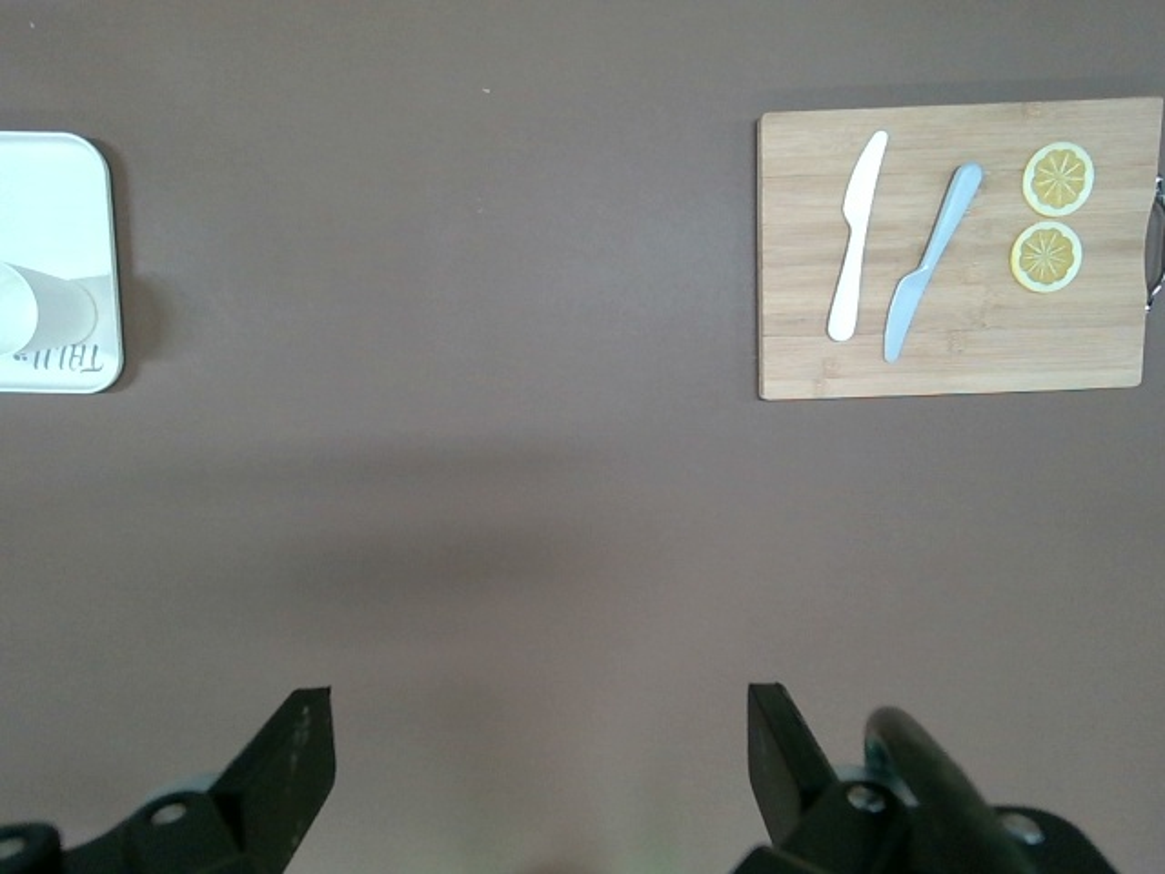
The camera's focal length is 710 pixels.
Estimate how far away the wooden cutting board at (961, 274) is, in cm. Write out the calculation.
Actual span ~ 23.8 cm
Endpoints: (956, 106), (966, 392)
Apparent span = sqrt((966 - 956)**2 + (392 - 106)**2) = 286 px
Distance from the camera = focal length * actual span / apparent span = 710 * 23.8 / 286 = 59.1 cm
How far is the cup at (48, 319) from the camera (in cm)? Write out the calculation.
Actual span ~ 5.9 cm
Endpoints: (48, 275), (48, 348)
Apparent span = 348 - 275 = 73 px
Distance from the camera = focal length * actual span / apparent span = 710 * 5.9 / 73 = 57.4 cm
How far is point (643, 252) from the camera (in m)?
0.608
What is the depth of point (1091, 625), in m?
0.650
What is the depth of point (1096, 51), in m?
0.579
